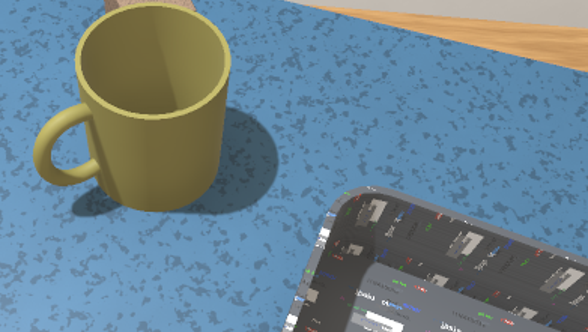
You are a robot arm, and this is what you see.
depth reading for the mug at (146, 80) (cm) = 44.6
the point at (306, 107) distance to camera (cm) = 49.4
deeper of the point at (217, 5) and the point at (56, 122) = point at (217, 5)
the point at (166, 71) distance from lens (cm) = 44.1
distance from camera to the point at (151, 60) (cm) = 43.3
